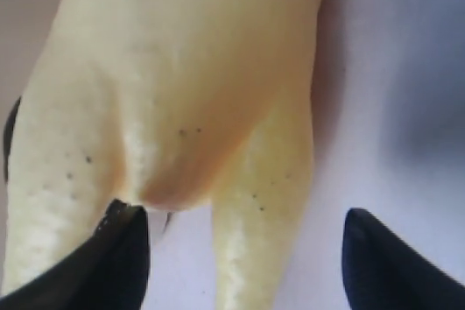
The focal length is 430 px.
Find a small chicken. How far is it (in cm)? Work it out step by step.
Pixel: (166, 97)
Endpoints: (17, 116), (312, 145)
Size in pixels = sqrt((312 - 17)^2 + (145 - 116)^2) = 296 px
Actual size: about 8.5 cm
Depth = focal length * actual size / size in pixels = 430 * 8.5 / 296 = 12.3 cm
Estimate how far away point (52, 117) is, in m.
0.119
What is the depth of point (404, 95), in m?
0.145
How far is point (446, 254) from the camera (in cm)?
14.0
